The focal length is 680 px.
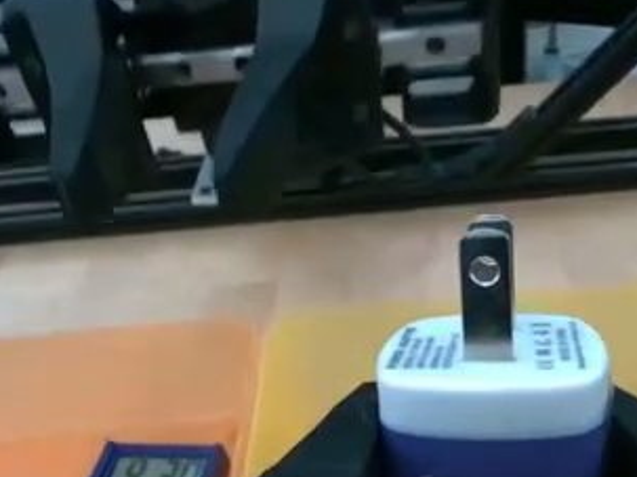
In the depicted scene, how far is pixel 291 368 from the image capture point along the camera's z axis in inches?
13.02

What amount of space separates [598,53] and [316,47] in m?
0.302

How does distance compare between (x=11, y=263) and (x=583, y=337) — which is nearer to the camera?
(x=583, y=337)

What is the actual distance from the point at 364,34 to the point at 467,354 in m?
0.143

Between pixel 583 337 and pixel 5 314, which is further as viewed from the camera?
pixel 5 314

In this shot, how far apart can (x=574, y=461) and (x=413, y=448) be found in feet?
0.066

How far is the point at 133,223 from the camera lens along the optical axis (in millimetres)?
523

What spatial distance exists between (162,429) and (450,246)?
0.699ft

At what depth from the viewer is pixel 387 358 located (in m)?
0.092

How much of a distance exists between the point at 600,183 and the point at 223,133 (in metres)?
0.369

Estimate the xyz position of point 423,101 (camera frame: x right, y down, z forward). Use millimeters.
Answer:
(36, -46, 233)

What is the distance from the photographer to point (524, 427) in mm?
79

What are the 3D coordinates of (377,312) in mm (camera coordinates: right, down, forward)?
(29, 36, 328)

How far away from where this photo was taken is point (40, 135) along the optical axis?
10.29 inches

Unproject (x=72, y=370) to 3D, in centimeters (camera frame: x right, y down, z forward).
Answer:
(-12.7, 7.0, 37.6)

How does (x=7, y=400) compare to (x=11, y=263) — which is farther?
(x=11, y=263)

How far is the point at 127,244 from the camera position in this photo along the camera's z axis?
516 mm

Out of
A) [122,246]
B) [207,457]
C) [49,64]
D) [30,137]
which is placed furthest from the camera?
[122,246]

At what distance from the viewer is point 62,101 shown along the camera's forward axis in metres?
0.201

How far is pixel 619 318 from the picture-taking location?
0.319 metres

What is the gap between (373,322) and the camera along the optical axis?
0.328 m

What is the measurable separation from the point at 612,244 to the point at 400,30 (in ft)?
0.913

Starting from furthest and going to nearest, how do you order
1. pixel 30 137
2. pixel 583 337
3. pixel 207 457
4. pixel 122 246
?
1. pixel 122 246
2. pixel 207 457
3. pixel 30 137
4. pixel 583 337
